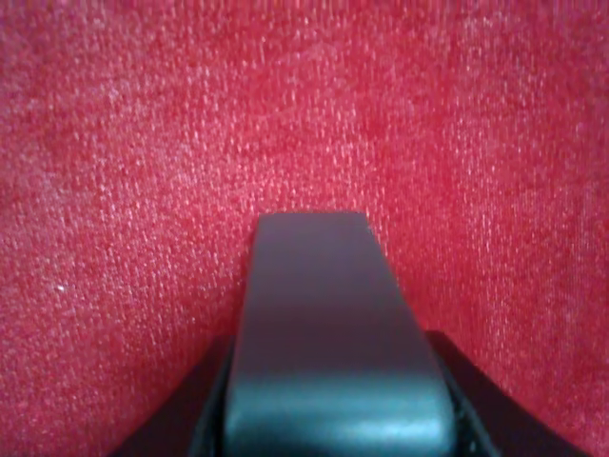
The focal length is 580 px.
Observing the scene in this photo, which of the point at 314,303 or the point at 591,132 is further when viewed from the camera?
the point at 591,132

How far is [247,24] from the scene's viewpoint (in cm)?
16.7

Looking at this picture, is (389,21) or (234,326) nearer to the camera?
(389,21)

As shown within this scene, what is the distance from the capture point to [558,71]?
0.176m

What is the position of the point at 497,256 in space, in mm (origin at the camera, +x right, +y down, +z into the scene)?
(62, 9, 191)

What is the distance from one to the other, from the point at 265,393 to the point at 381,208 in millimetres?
104

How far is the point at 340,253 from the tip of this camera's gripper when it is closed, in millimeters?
34

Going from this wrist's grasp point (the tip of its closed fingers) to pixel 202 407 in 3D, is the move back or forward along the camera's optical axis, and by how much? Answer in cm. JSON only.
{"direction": "back", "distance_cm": 2.6}

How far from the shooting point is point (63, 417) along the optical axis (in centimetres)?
19.5

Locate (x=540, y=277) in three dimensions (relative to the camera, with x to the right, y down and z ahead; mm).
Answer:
(77, 16, 194)

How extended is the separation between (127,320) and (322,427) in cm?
11.7

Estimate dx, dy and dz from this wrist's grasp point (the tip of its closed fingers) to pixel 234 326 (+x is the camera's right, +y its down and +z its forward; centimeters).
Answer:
(-2.6, 0.2, 7.0)

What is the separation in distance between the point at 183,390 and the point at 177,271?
0.291 ft

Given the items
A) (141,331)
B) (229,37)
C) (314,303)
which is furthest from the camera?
(141,331)

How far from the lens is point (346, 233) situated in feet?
0.521

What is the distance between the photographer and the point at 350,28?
16.9 centimetres

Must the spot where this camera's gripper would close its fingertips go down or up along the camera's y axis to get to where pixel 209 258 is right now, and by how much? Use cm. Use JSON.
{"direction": "up", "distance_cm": 2.1}

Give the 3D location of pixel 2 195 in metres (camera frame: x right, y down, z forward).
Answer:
(-0.091, -0.010, 0.175)

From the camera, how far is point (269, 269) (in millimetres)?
133

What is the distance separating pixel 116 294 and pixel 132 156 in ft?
0.147

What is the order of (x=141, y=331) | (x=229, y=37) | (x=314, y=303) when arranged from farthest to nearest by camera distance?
(x=141, y=331)
(x=229, y=37)
(x=314, y=303)

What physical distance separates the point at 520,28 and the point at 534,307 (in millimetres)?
90

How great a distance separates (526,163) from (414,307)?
0.192ft

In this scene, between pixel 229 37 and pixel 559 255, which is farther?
pixel 559 255

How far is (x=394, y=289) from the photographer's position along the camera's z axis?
4.82 inches

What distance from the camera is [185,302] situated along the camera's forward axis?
18.7 cm

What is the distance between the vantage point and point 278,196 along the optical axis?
181 millimetres
